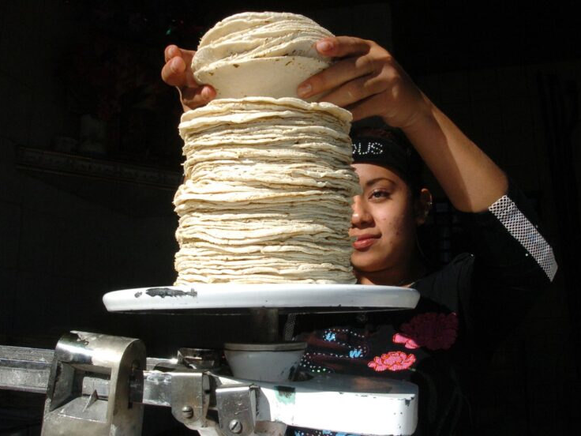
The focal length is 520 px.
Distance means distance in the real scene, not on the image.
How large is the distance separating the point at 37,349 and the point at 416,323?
61 cm

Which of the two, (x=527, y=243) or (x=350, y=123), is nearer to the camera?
(x=350, y=123)

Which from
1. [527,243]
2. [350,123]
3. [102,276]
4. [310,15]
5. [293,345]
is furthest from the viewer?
[310,15]

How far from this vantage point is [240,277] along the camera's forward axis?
1.70 ft

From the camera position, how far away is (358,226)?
870 mm

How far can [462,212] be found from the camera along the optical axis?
73cm

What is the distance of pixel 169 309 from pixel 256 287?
9cm

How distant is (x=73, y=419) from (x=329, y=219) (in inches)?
12.0

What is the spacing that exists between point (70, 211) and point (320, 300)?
5.26 feet

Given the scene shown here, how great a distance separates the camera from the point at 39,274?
1.64m

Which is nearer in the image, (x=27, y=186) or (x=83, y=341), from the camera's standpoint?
(x=83, y=341)

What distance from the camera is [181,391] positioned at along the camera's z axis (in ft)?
1.38

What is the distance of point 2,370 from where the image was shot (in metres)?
0.47

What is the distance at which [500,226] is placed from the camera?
70 centimetres

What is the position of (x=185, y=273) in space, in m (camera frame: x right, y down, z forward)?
(-0.11, 0.06, 0.55)

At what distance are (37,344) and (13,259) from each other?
1.22ft

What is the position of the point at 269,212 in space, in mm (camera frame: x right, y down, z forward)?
(-21, -5, 535)

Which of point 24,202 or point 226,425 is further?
point 24,202

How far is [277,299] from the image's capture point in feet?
1.33

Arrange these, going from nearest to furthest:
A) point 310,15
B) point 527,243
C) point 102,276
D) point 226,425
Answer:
point 226,425
point 527,243
point 102,276
point 310,15

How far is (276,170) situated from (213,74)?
0.13 metres

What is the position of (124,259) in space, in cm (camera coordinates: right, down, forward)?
(-66, 16, 206)

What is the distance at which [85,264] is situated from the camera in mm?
1866
